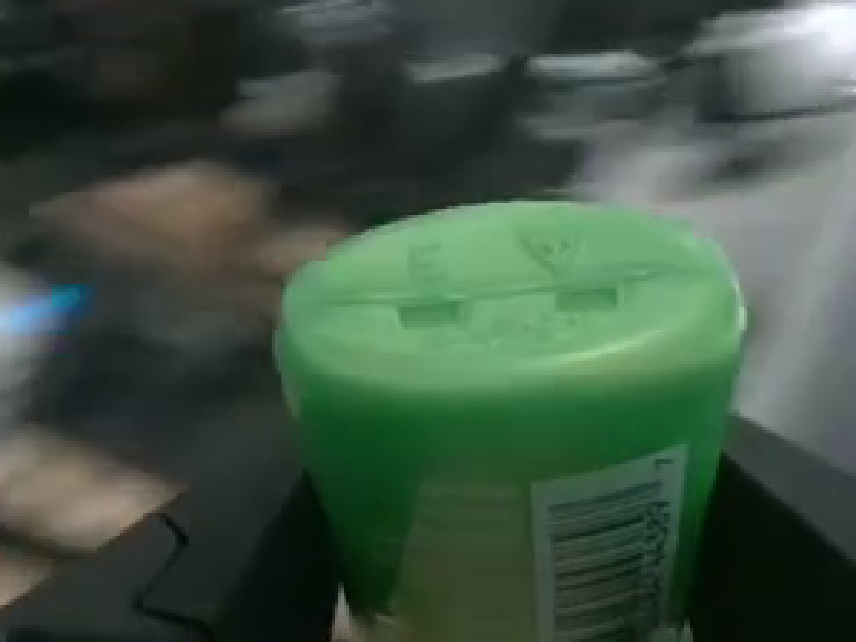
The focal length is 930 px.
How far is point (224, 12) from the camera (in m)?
3.708
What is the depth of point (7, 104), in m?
3.667
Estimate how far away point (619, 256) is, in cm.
8.7
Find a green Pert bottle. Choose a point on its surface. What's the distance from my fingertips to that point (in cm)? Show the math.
Where the fingertips would meet: at (510, 421), depth ≈ 11.0 cm
Green Pert bottle: at (511, 333), depth ≈ 7.5 cm
Ahead = object depth - fingertip depth = 7.5 - 11.0 = -3.5 cm
Right of the fingertips ≈ -0.3 cm
Down from the fingertips ≈ -1.3 cm
Distance = sqrt(ahead^2 + right^2 + down^2) = sqrt((-3.5)^2 + (-0.3)^2 + (-1.3)^2) = 3.7 cm
